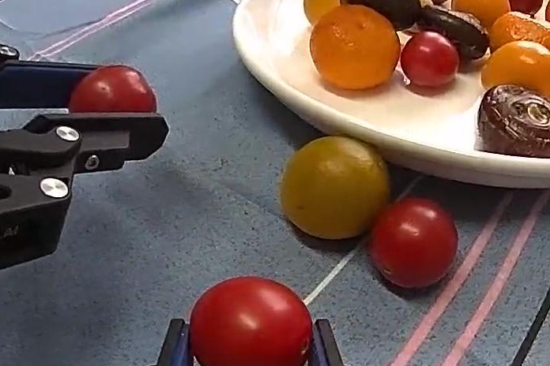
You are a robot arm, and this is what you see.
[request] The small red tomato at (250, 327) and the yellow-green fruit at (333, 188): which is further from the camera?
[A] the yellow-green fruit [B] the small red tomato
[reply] [A]
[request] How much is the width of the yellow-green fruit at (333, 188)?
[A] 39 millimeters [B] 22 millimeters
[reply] [A]
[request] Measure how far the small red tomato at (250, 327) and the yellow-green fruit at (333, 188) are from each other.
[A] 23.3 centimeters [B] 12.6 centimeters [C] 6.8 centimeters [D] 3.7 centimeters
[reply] [C]
